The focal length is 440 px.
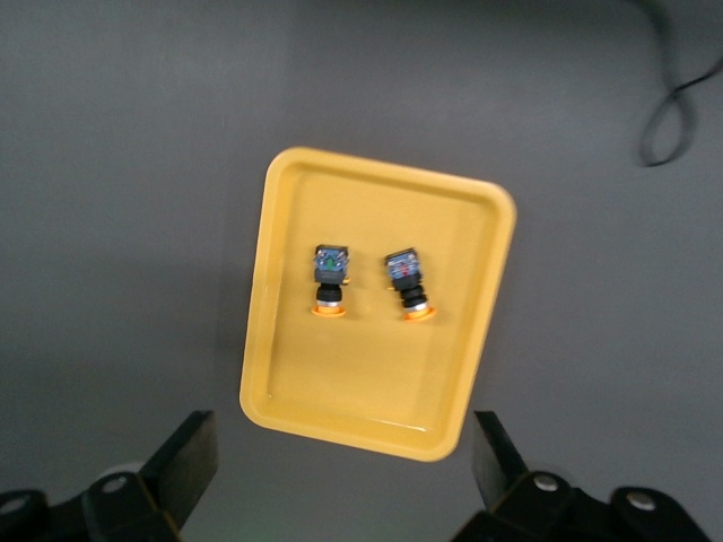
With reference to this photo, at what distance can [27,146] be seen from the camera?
20.29 inches

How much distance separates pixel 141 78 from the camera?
0.488 meters

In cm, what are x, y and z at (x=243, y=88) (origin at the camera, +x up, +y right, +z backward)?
(20.3, -13.4, -48.0)

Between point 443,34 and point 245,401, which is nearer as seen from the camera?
point 443,34

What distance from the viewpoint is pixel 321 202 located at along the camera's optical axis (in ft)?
1.627

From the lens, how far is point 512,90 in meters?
0.456

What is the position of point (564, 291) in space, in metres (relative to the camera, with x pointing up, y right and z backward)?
(-0.022, 0.227, -0.496)

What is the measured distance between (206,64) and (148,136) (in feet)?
0.347

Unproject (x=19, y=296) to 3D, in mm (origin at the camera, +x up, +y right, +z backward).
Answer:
(-31, -445, -558)

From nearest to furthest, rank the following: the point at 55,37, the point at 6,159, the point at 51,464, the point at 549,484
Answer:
1. the point at 549,484
2. the point at 55,37
3. the point at 6,159
4. the point at 51,464

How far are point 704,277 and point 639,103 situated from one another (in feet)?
0.669

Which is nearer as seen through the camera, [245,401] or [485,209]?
[485,209]

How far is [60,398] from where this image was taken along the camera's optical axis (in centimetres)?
58.5

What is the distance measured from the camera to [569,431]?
0.531m

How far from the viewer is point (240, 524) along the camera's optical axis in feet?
1.975

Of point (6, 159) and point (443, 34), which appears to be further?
point (6, 159)

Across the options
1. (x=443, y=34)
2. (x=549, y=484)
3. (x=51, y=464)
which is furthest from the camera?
(x=51, y=464)

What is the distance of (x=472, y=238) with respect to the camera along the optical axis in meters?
0.491

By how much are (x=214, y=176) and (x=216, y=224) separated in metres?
0.055

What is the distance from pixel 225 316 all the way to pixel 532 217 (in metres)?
0.380

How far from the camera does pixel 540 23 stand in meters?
0.440

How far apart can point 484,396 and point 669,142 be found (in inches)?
13.57

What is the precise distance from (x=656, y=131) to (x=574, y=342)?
24.3 cm
